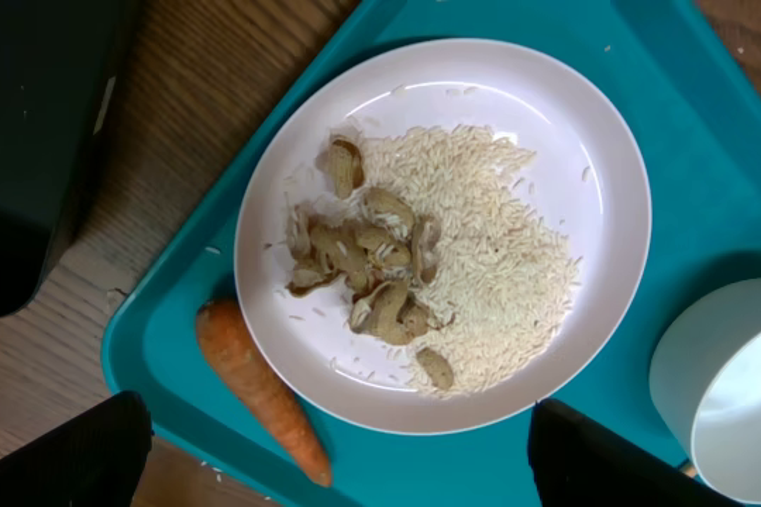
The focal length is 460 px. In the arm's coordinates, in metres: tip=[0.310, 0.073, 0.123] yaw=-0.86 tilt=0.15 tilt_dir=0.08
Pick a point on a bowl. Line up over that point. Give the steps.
Bowl: at (720, 371)
Where the gripper would land: (318, 249)
Offset right in the image ~ 0.177 m
Offset up in the image ~ -0.051 m
Image right, in the arm's axes = (cos(yaw), sin(yaw)) = (cos(-0.86), sin(-0.86)) = (0.652, -0.758)
Image up, in the arm's axes = (-sin(yaw), cos(yaw)) = (0.758, 0.652)
Move = offset right * image right + offset up * image up = 0.177 * (0.652, -0.758) + (-0.051) * (0.758, 0.652) = (0.077, -0.167) m
New position = tip + move = (0.310, 0.073) + (0.077, -0.167) = (0.387, -0.094) m
Length of the move = sqrt(0.077**2 + (-0.167)**2) = 0.184 m
Lined up already (within 0.02 m)? 0.184 >= 0.02, so no
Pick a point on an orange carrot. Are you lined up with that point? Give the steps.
Orange carrot: at (237, 364)
Where the gripper would land: (318, 249)
Offset right in the image ~ -0.037 m
Offset up in the image ~ -0.051 m
Image right, in the arm's axes = (cos(yaw), sin(yaw)) = (cos(-0.86), sin(-0.86)) = (0.652, -0.758)
Image up, in the arm's axes = (-sin(yaw), cos(yaw)) = (0.758, 0.652)
Move = offset right * image right + offset up * image up = -0.037 * (0.652, -0.758) + (-0.051) * (0.758, 0.652) = (-0.063, -0.005) m
New position = tip + move = (0.310, 0.073) + (-0.063, -0.005) = (0.247, 0.068) m
Length of the move = sqrt((-0.063)**2 + (-0.005)**2) = 0.063 m
Lined up (within 0.02 m)? 0.063 >= 0.02, so no
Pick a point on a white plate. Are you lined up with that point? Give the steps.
White plate: at (475, 82)
Where the gripper would land: (318, 249)
Offset right in the image ~ 0.067 m
Offset up in the image ~ 0.068 m
Image right, in the arm's axes = (cos(yaw), sin(yaw)) = (cos(-0.86), sin(-0.86)) = (0.652, -0.758)
Image up, in the arm's axes = (-sin(yaw), cos(yaw)) = (0.758, 0.652)
Move = offset right * image right + offset up * image up = 0.067 * (0.652, -0.758) + 0.068 * (0.758, 0.652) = (0.095, -0.006) m
New position = tip + move = (0.310, 0.073) + (0.095, -0.006) = (0.405, 0.067) m
Length of the move = sqrt(0.095**2 + (-0.006)**2) = 0.095 m
Lined up (within 0.02 m)? 0.095 >= 0.02, so no
